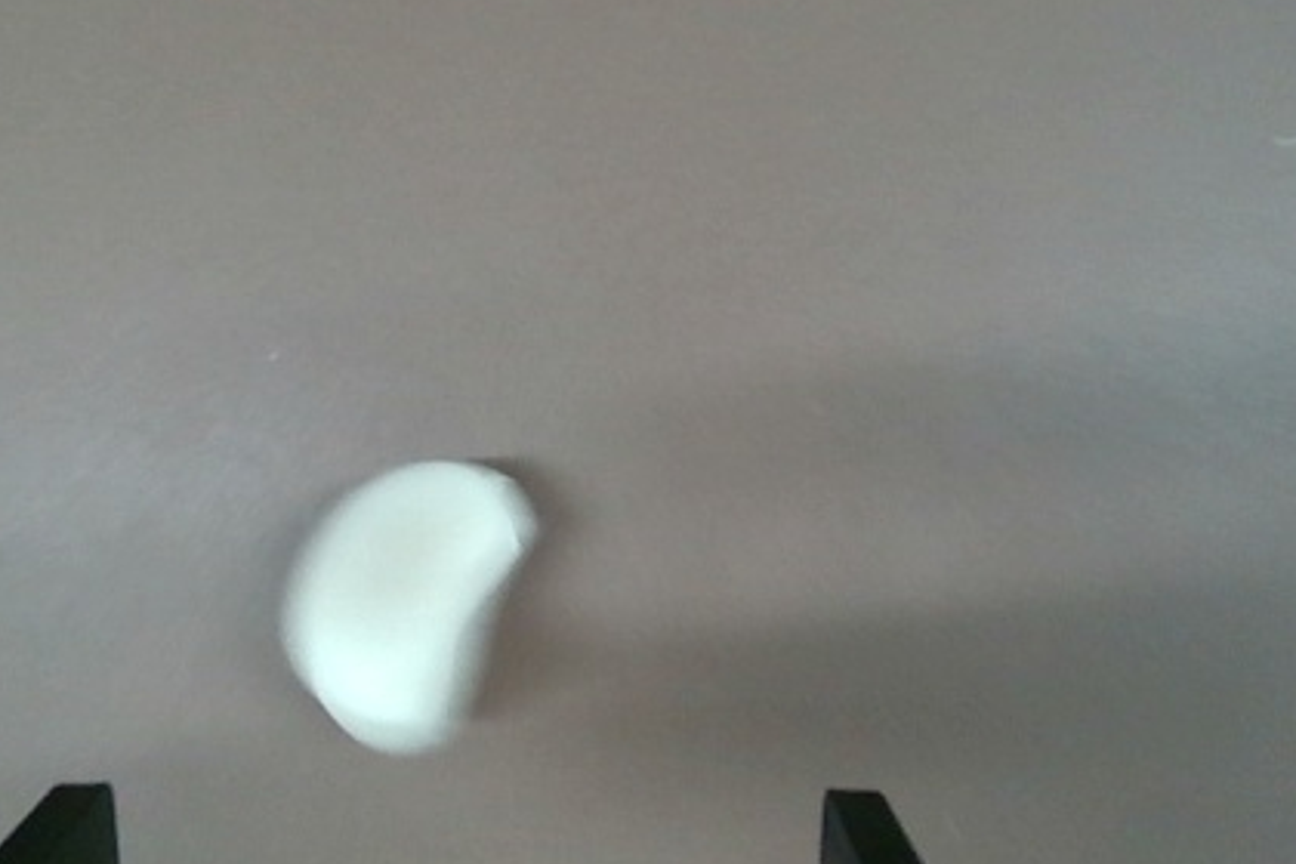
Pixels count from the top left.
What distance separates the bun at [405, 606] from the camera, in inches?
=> 12 in, roughly.
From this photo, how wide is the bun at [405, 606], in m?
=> The bun at [405, 606]: about 0.05 m.
